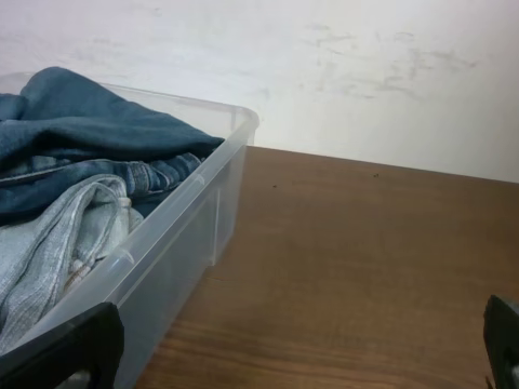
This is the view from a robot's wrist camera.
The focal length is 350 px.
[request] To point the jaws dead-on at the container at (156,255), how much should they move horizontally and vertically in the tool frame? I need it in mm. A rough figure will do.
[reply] 69 mm left; 34 mm down
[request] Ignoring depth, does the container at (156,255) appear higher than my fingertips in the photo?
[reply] yes
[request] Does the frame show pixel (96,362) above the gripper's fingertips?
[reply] no
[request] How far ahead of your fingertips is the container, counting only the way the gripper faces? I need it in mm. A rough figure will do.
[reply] 80 mm
